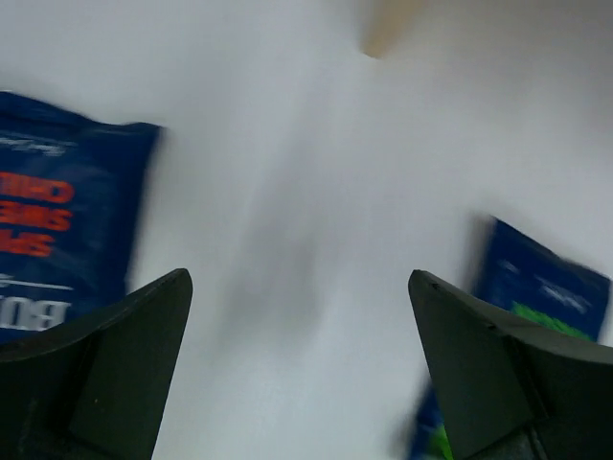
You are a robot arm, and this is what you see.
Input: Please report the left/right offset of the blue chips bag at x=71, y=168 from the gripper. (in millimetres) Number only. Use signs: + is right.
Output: -143
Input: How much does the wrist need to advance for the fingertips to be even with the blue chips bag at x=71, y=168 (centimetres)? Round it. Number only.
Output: 9
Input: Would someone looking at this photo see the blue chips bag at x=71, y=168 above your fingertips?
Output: yes
